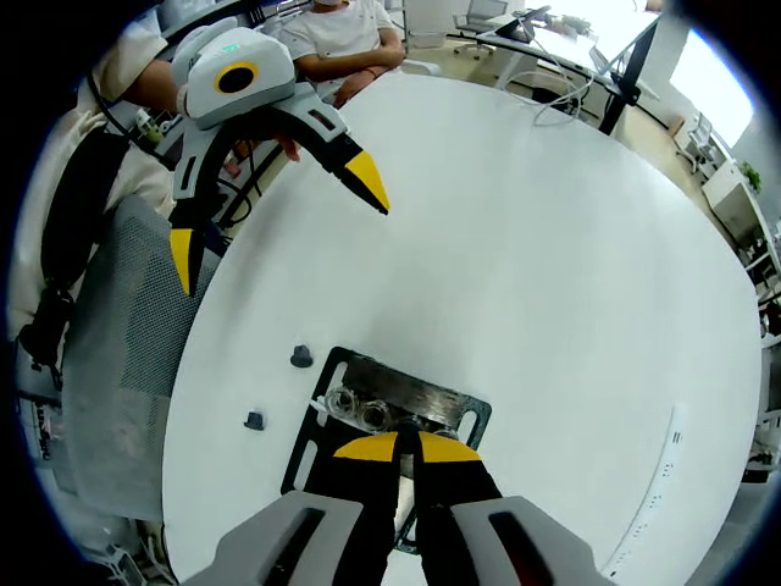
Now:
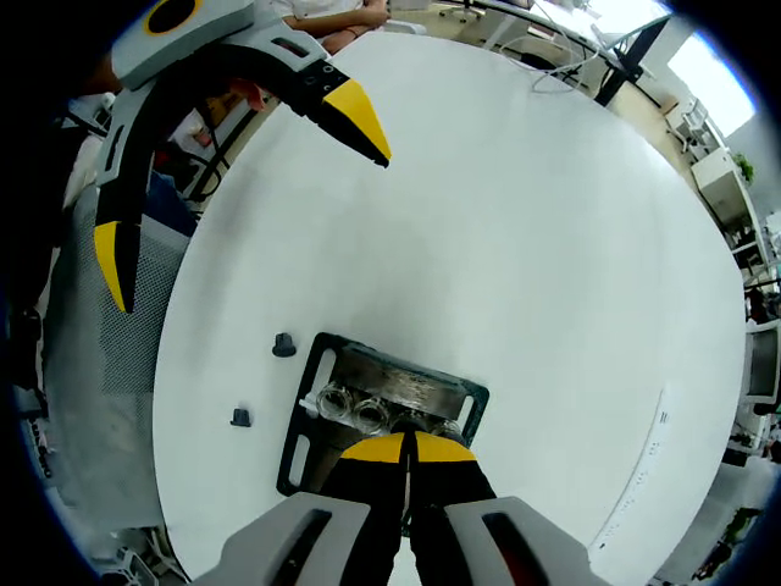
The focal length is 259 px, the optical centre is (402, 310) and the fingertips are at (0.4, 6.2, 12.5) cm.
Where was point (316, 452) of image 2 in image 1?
[323, 457]
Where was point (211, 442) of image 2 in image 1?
[223, 444]
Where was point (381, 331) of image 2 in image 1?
[390, 347]
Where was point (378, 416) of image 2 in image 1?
[381, 418]
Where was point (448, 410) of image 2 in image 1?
[447, 417]
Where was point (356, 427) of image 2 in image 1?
[361, 428]
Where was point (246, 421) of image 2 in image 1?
[259, 424]
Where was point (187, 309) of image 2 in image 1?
[213, 320]
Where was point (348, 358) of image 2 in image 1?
[358, 365]
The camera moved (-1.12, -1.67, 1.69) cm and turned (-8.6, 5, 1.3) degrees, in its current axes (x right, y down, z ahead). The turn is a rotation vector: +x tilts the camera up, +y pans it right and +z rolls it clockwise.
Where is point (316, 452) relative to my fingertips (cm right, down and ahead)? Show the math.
Same point in image 1: (323, 457)
Lens distortion: noticeable, but triangulation still works here
Without the rotation = (323, 457) rotated by (8.6, -5, -1.3) degrees = (307, 415)
Shift in y = 415 - 452 = -37 px
Pixels from centre = 415 - 310 = 105 px
Depth = (focal length * move down - pixels from centre * move ahead) / shift = (259 * (-1.67) - 105 * 1.69) / (-37) = (-432.53 - 177.45) / (-37) = -609.98 / (-37) = 16.5 cm
Right of the camera ≈ -6.4 cm
Down from the camera ≈ 10.5 cm
Offset = (right, down, depth) - fingertips = (-6.4, 10.5, 16.5) - (0.4, 6.2, 12.5) = (-6.8, 4.3, 4.0) cm
Is that point where the fingertips would close? no
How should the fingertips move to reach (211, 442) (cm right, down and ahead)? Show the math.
Same point in image 1: (223, 444)
Lens distortion: noticeable, but triangulation still works here
Without the rotation = (223, 444) rotated by (8.6, -5, -1.3) degrees = (204, 409)
Shift in y = 409 - 442 = -33 px
Pixels from centre = 409 - 310 = 99 px
Depth = (focal length * move down - pixels from centre * move ahead) / shift = (259 * (-1.67) - 99 * 1.69) / (-33) = (-432.53 - 167.31) / (-33) = -599.84 / (-33) = 18.2 cm
Right of the camera ≈ -19.2 cm
Down from the camera ≈ 13.2 cm
Offset = (right, down, depth) - fingertips = (-19.2, 13.2, 18.2) - (0.4, 6.2, 12.5) = (-19.6, 7.0, 5.7) cm
Is that point where the fingertips would close? no
